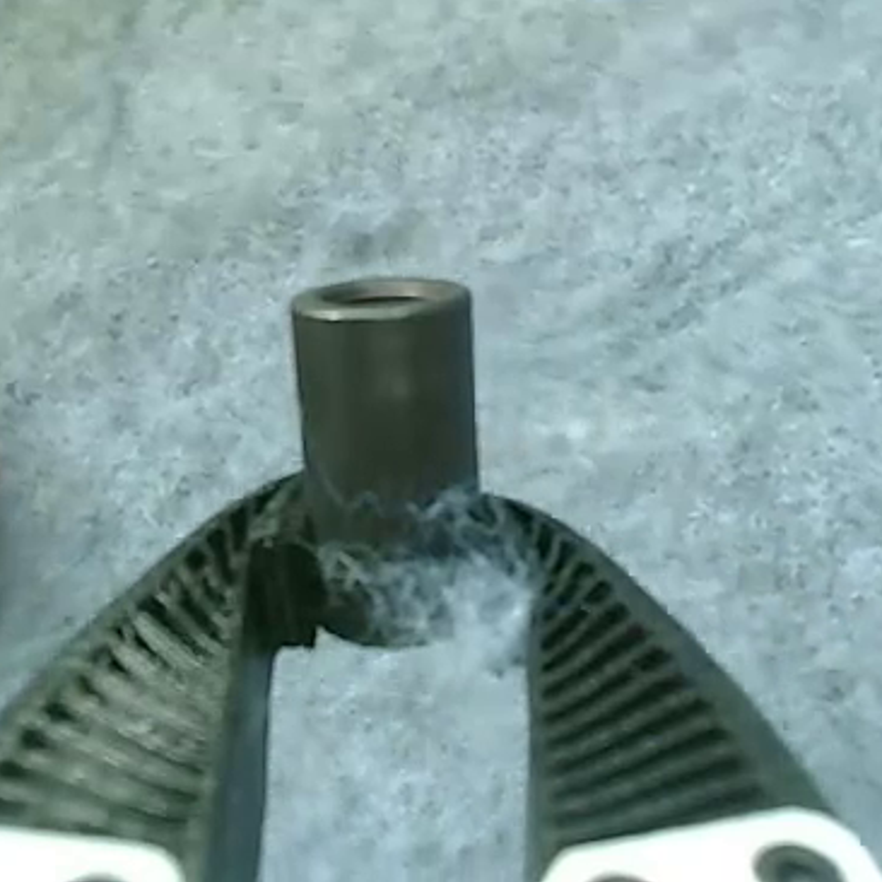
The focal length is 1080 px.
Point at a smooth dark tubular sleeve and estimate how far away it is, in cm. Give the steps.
Location: (379, 381)
Endpoints: (380, 281), (395, 562)
Apparent size = sqrt((395 - 380)**2 + (562 - 281)**2) = 281 px
Actual size ~ 2.7 cm
Distance from the camera = focal length * actual size / apparent size = 1080 * 2.7 / 281 = 10.4 cm
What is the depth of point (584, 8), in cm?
19.9
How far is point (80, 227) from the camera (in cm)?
21.8
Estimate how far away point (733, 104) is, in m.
0.184
